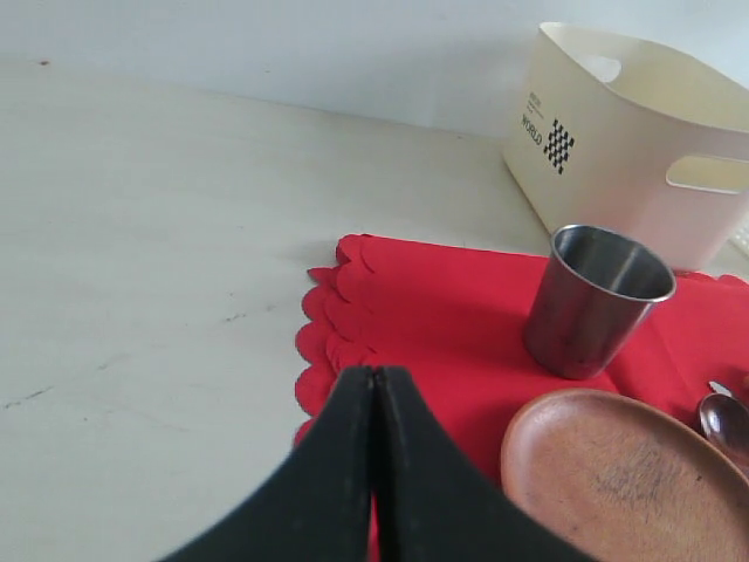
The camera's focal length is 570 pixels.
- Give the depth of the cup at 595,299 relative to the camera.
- Roughly 33.0 centimetres
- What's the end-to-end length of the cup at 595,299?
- Roughly 9.6 centimetres
